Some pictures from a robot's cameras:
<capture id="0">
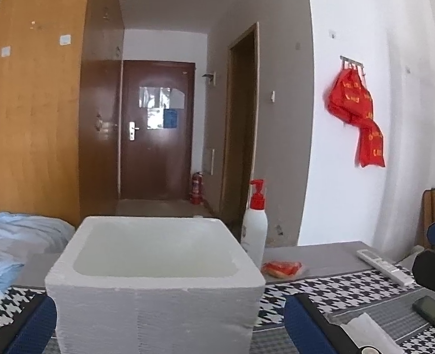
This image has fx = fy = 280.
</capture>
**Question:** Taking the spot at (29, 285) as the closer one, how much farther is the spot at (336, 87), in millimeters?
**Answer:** 1064 mm

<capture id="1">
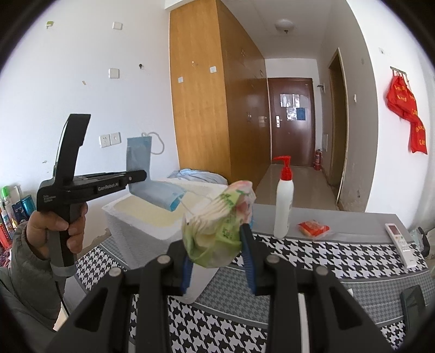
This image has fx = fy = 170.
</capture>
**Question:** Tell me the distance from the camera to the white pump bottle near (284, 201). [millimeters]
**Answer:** 348 mm

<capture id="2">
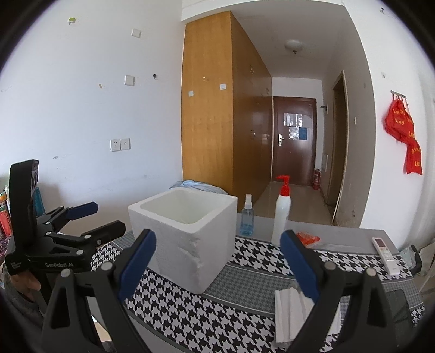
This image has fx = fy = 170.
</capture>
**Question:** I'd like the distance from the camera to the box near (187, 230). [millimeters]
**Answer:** 242 mm

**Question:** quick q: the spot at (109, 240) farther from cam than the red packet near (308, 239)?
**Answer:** No

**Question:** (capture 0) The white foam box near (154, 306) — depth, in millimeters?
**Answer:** 188 mm

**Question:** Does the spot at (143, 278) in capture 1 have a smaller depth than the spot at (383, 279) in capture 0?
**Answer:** Yes

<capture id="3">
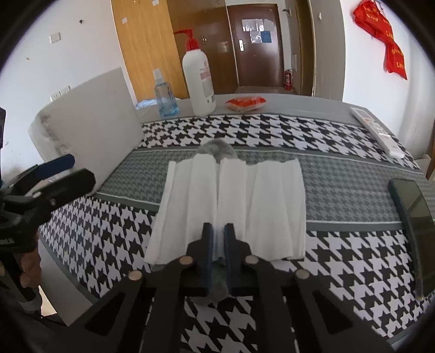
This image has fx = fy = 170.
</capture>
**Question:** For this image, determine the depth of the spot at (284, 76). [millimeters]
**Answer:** 2795 mm

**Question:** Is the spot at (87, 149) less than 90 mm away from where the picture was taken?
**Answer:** No

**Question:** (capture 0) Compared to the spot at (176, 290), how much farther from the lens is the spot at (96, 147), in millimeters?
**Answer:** 1658 mm

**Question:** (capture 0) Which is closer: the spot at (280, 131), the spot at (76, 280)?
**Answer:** The spot at (76, 280)

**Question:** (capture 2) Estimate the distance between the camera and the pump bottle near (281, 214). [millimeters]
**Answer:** 414 mm

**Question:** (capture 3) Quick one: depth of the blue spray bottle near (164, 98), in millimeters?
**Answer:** 349 mm

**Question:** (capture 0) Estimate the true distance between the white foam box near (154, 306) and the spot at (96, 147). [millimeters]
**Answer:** 1879 mm

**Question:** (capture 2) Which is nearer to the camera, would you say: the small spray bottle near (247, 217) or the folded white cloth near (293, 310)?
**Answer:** The folded white cloth

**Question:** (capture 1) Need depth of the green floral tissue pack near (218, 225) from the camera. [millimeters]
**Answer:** 93 mm

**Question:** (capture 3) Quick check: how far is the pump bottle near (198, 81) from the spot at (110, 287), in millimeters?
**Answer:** 348 mm

